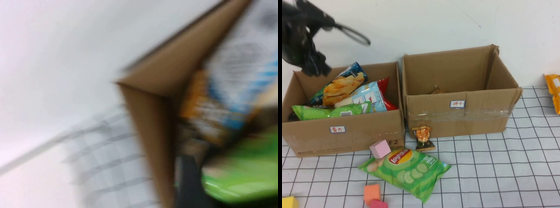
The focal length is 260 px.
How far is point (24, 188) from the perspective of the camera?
0.589m

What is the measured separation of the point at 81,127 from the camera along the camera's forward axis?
51.6 cm

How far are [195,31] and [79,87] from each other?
0.191 m

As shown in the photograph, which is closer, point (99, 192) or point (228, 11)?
point (228, 11)

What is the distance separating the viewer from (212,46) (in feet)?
1.026

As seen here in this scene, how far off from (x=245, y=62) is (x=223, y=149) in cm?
9.1

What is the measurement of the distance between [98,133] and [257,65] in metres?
0.332

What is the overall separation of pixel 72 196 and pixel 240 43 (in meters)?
0.421

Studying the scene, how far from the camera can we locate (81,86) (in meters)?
0.389

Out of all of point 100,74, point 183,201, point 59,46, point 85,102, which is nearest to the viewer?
point 183,201

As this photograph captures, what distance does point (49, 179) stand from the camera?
553 mm

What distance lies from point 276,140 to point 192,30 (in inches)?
5.40

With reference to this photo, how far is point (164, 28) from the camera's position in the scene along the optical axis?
30.9 cm

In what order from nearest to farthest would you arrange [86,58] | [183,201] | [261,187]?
[183,201]
[261,187]
[86,58]

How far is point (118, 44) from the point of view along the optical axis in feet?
1.040

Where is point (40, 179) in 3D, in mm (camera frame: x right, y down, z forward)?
(-207, 155, 566)

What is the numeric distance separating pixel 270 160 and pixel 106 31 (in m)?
0.211

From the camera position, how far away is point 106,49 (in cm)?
32.1

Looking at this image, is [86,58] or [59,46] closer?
[59,46]

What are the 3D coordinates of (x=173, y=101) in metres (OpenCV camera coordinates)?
(0.055, -0.009, 0.394)

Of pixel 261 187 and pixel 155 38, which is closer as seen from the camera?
pixel 261 187

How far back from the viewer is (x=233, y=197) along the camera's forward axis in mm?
260

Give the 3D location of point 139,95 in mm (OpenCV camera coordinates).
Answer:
(3, -15, 330)
